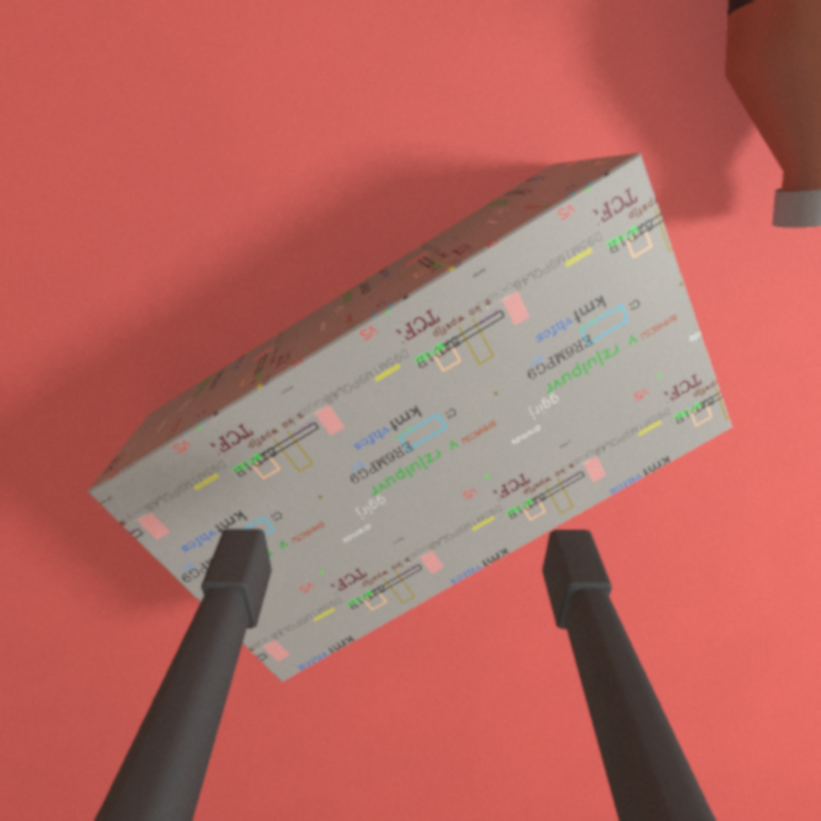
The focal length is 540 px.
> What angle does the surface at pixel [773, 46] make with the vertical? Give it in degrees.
16 deg
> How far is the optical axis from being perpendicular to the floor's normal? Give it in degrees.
66 deg
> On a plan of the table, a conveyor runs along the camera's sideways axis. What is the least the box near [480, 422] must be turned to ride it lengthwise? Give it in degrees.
30 deg
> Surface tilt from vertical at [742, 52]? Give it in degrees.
5 deg
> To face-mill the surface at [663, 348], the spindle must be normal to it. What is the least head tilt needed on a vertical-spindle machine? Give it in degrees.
0 deg
